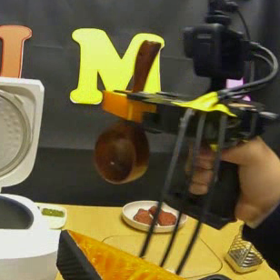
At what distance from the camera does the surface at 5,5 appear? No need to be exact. 80 cm
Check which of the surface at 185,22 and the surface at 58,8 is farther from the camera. the surface at 185,22
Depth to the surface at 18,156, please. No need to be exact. 50 cm
